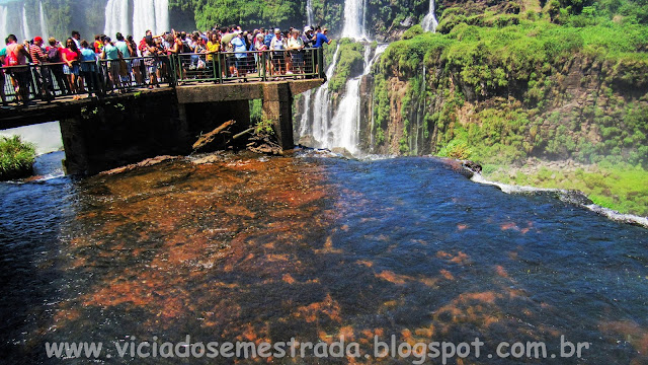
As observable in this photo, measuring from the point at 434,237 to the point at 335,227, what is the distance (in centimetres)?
184

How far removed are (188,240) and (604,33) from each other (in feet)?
90.0

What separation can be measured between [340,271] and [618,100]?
916 inches

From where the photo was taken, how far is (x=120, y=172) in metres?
13.1

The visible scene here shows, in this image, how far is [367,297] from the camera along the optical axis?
6.38 meters

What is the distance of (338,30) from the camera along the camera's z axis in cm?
5622

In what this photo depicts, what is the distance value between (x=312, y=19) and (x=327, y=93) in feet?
71.2

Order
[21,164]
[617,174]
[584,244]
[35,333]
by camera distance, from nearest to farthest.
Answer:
[35,333] < [584,244] < [21,164] < [617,174]

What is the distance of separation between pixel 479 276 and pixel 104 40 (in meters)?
13.4

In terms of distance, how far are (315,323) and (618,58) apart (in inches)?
987

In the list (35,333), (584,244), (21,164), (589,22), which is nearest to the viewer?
(35,333)

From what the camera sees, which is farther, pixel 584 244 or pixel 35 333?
pixel 584 244

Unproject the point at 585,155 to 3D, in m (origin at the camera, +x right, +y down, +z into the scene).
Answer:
(14.06, -1.44, 24.58)

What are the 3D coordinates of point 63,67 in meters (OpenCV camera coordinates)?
(-7.32, -3.23, 12.85)

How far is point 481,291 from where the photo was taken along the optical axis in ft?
21.1

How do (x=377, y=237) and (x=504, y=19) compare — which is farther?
(x=504, y=19)

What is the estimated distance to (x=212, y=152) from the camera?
15.0 meters

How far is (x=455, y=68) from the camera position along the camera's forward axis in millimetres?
29875

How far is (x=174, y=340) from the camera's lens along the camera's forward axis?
224 inches

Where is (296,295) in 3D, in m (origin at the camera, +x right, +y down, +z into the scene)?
(-0.39, 1.60, 6.48)

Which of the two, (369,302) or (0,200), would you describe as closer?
(369,302)

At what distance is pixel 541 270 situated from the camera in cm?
704

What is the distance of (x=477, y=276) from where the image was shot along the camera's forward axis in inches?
270
